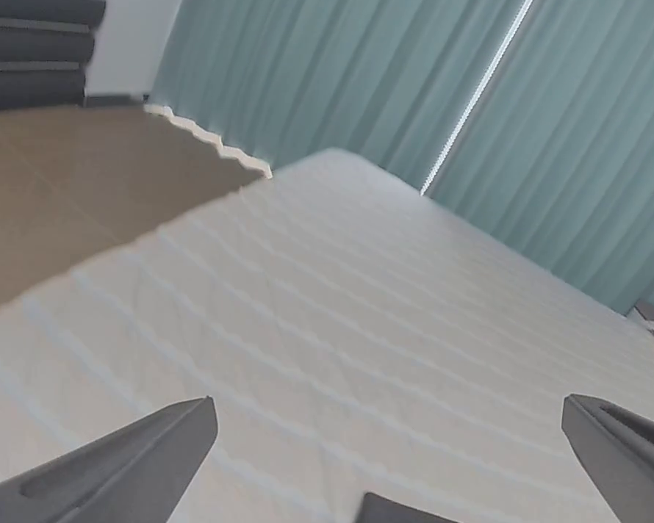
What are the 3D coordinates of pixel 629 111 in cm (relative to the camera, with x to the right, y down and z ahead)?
(133.4, -65.0, 128.6)

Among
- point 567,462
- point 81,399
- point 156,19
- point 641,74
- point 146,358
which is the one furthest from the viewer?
point 156,19

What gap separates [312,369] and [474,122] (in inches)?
58.31

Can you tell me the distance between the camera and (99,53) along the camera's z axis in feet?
5.380

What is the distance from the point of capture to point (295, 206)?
0.882 meters

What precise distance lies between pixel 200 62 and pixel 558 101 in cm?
188.3

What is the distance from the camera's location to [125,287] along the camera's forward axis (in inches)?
18.56

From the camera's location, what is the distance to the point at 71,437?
0.308m

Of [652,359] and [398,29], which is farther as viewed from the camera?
[398,29]

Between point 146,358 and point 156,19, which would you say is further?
point 156,19

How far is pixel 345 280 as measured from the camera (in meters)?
0.723

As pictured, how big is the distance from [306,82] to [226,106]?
0.505 metres

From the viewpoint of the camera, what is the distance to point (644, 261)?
1529mm

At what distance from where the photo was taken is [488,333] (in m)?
0.780

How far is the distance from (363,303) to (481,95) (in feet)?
4.322

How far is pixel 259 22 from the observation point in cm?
174.4

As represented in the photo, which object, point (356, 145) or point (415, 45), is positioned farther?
point (356, 145)

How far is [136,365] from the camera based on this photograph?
0.401 meters

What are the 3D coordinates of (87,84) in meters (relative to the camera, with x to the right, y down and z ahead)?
(-1.267, -0.865, 1.704)

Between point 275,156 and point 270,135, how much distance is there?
118 millimetres

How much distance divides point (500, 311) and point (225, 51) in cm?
188.0

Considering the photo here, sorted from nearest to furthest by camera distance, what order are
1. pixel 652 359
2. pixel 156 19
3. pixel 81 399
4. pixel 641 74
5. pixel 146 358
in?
pixel 81 399 → pixel 146 358 → pixel 652 359 → pixel 641 74 → pixel 156 19

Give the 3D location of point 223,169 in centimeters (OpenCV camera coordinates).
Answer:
(-54.7, -46.7, 193.7)
